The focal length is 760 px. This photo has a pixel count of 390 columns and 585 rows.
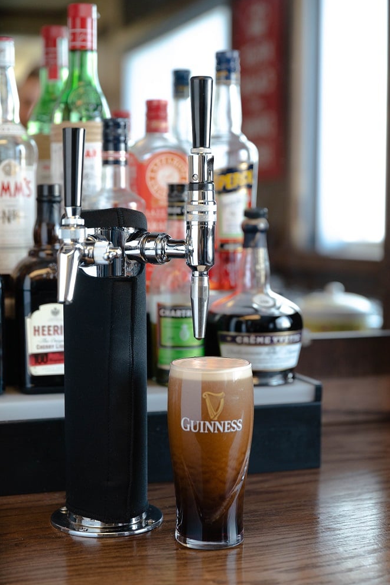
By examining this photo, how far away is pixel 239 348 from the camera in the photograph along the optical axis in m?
0.92

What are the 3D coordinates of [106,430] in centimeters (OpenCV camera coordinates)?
(-8, 12, 68)

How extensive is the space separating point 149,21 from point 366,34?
89 centimetres

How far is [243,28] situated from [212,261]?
2.32 meters

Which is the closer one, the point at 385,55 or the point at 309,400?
the point at 309,400

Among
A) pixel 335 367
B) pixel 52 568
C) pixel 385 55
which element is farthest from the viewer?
pixel 385 55

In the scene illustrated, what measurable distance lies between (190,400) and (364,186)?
2162mm

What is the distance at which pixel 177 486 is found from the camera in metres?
0.68

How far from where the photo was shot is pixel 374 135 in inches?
103

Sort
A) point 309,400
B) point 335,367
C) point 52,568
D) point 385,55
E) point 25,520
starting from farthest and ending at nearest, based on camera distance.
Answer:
point 385,55 → point 335,367 → point 309,400 → point 25,520 → point 52,568

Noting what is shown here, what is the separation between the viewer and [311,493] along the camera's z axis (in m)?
0.83

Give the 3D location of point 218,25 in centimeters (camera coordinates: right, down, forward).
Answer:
(8, -90, 254)

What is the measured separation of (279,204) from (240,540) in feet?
7.69

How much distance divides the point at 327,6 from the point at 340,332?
6.30ft

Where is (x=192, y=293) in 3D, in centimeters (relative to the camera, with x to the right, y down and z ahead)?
(0, 0, 65)

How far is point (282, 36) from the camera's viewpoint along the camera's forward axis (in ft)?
9.16

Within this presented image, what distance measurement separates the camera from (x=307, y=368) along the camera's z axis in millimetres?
1109

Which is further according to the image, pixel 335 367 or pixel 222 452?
pixel 335 367

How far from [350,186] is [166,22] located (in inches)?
37.1

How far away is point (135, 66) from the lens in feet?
6.53

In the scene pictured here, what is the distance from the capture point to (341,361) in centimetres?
112

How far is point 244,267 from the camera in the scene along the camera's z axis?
0.95m

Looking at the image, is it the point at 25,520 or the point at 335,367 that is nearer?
the point at 25,520
